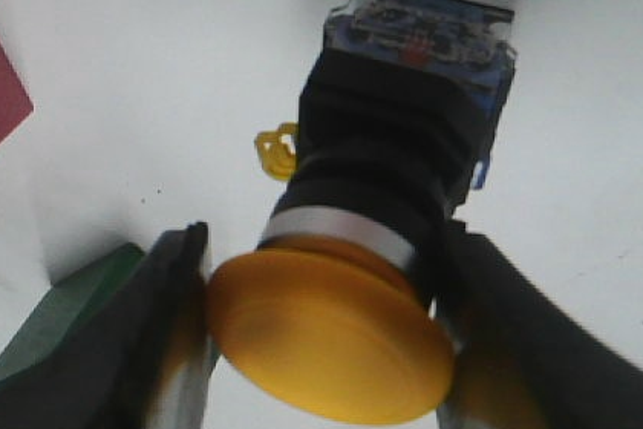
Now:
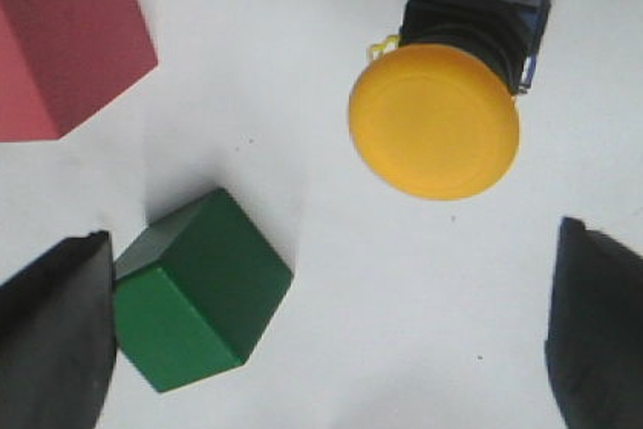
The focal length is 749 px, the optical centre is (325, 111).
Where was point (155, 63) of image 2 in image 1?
[29, 109]
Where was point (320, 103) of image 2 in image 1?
[236, 147]
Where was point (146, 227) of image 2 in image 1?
[49, 288]
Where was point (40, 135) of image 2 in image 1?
out of view
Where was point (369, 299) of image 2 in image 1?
hidden
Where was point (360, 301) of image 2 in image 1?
hidden
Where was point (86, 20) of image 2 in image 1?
out of view
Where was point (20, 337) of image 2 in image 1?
on the gripper
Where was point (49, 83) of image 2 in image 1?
out of view
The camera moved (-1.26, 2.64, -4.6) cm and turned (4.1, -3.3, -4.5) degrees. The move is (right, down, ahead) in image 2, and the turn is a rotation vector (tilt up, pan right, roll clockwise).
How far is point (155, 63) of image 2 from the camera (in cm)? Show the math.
In image 1: (29, 109)
Lens distortion: small
Without the rotation = (29, 109) rotated by (-4.1, 3.3, 4.5) degrees = (76, 141)
Parallax in x = 76 - 155 = -79 px
Pixels from centre = 76 - 325 = -249 px
Depth = (focal length * move right - pixels from centre * move ahead) / parallax = (749 * (-1.26) - (-249) * (-4.6)) / (-79) = (-943.74 - 1145.4) / (-79) = -2089.14 / (-79) = 26.4 cm
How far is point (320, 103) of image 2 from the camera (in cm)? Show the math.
In image 1: (236, 147)
Lens distortion: small
Without the rotation = (236, 147) rotated by (-4.1, 3.3, 4.5) degrees = (274, 195)
Parallax in y = 195 - 103 = 92 px
Pixels from centre = 195 - 111 = 84 px
Depth = (focal length * move down - pixels from centre * move ahead) / parallax = (749 * 2.64 - 84 * (-4.6)) / 92 = (1977.36 - (-386.4)) / 92 = 2363.76 / 92 = 25.7 cm
